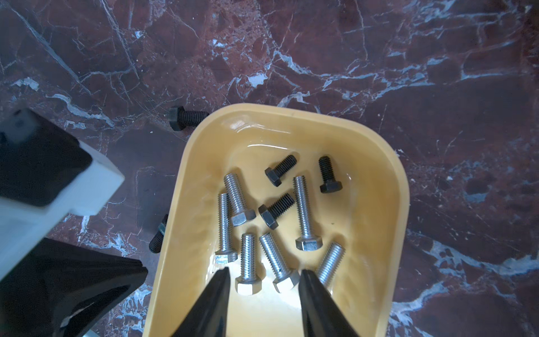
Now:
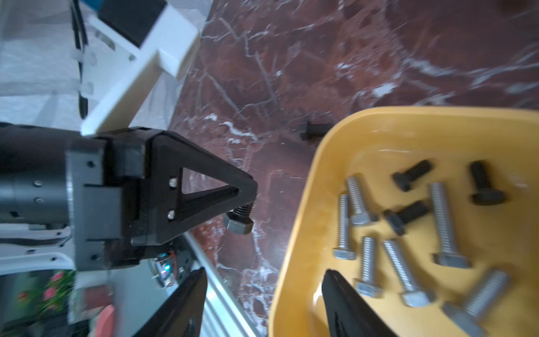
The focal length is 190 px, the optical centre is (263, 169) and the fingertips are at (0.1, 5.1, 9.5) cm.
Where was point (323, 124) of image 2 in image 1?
[199, 112]
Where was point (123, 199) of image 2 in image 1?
out of view
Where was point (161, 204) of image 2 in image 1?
out of view
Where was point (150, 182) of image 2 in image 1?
out of view
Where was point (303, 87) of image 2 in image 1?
[172, 60]
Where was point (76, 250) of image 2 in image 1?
out of view
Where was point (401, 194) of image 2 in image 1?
[273, 188]
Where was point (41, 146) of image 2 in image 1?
out of view
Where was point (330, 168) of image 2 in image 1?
[205, 165]
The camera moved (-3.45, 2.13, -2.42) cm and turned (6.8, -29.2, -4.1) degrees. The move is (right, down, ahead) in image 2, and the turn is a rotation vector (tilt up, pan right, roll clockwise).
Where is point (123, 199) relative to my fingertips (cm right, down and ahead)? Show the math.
Match in image 1: out of view, so can't triangulate
Depth ~ 9.8 cm
Right of the camera ~ -7.2 cm
Down from the camera ~ 1.4 cm
From the fingertips = (right, down, depth) - fingertips = (-7.2, 1.4, 9.8) - (0.1, 5.1, 9.5) = (-7.3, -3.7, 0.3) cm
Between the fingers? no
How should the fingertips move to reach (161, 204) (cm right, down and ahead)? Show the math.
Match in image 1: out of view, so can't triangulate
Depth ~ 11.9 cm
Right of the camera ~ -6.4 cm
Down from the camera ~ 2.0 cm
From the fingertips = (right, down, depth) - fingertips = (-6.4, 2.0, 11.9) - (0.1, 5.1, 9.5) = (-6.5, -3.1, 2.4) cm
Between the fingers? no
